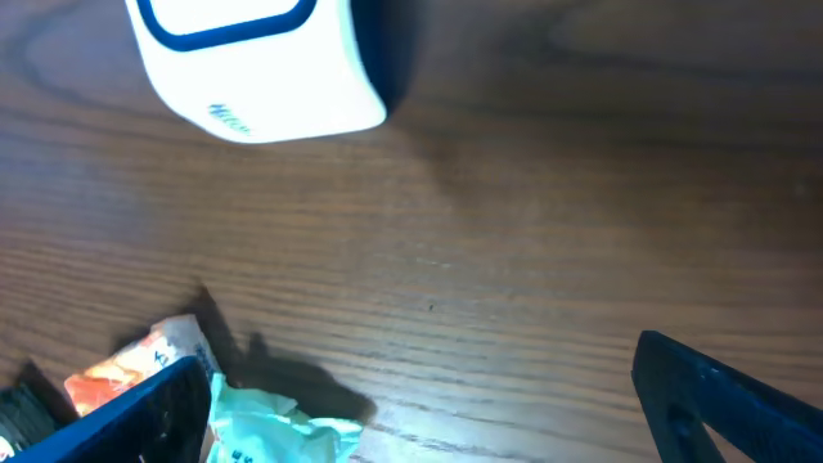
Sharing only one half of the picture, right or left, which half would mostly leave out the white barcode scanner? Answer: Right.
Which half of the photo should I crop off to keep the white barcode scanner, left or right? Answer: Right.
Which of the white barcode scanner or the pale green wipes packet at (266, 432) leaves more empty space between itself and the bottom of the image? Answer: The white barcode scanner.
